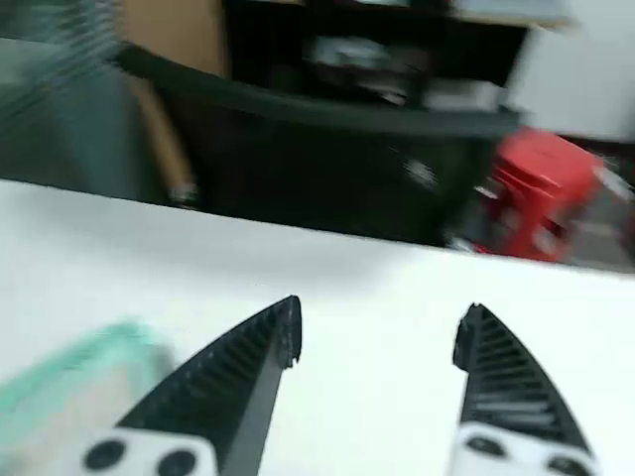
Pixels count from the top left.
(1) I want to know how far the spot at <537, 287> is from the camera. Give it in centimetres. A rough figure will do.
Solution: 51 centimetres.
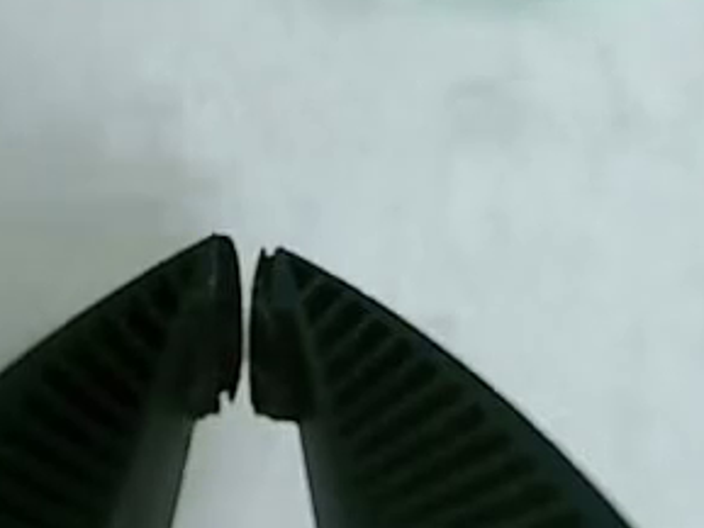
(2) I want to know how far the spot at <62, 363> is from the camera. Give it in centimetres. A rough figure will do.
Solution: 11 centimetres.
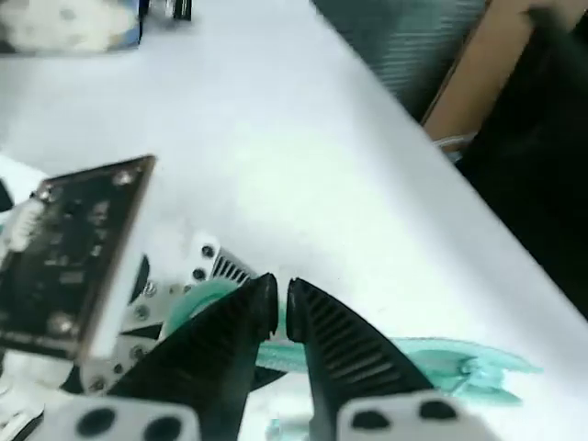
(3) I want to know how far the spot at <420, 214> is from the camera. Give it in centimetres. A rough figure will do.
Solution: 48 centimetres.
